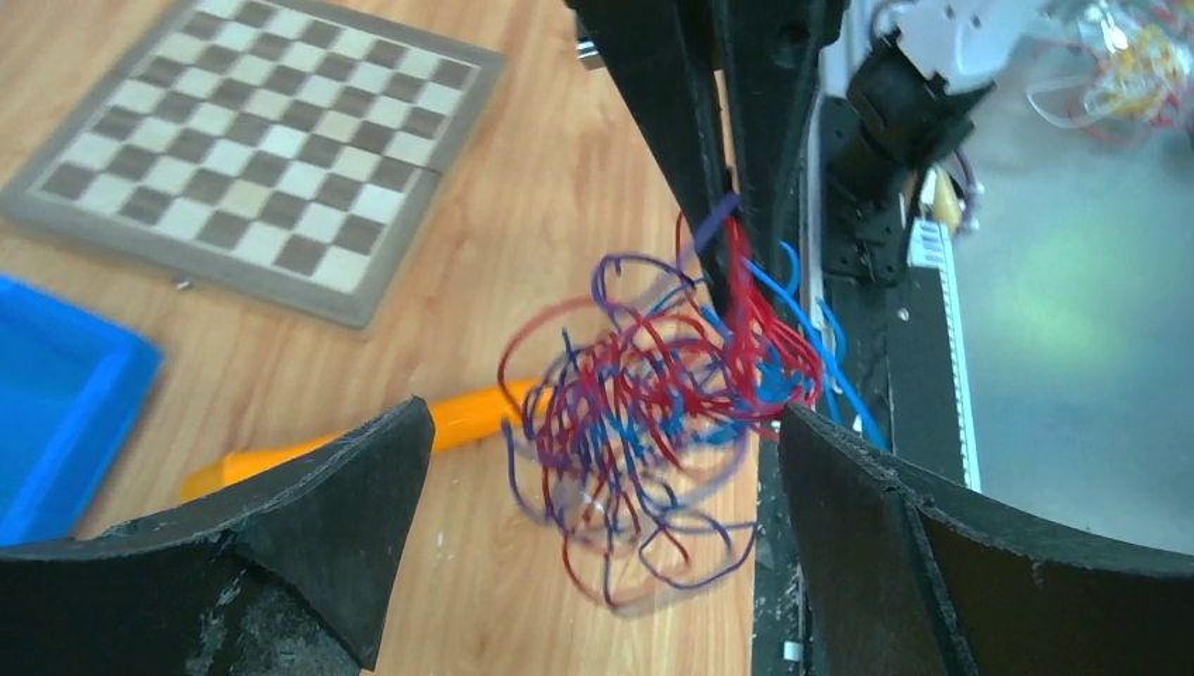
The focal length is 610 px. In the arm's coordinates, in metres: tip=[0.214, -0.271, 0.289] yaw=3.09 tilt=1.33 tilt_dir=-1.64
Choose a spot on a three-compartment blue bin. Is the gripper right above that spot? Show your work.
Three-compartment blue bin: pixel (68, 366)
Where the gripper would land: (580, 549)
Offset right in the image ≈ -0.351 m
Offset up in the image ≈ 0.109 m
Image right, in the arm's axes = (cos(yaw), sin(yaw)) = (cos(3.09), sin(3.09)) = (-0.999, 0.052)
Image up, in the arm's axes = (-sin(yaw), cos(yaw)) = (-0.052, -0.999)
Move = offset right · image right + offset up · image up = -0.351 · (-0.999, 0.052) + 0.109 · (-0.052, -0.999) = (0.345, -0.127) m
Target = tip + move = (0.214, -0.271) + (0.345, -0.127) = (0.559, -0.398) m
Length of the move = √(0.345² + (-0.127)²) = 0.368 m
Lined up (within 0.02 m)? 0.368 ≥ 0.02, so no
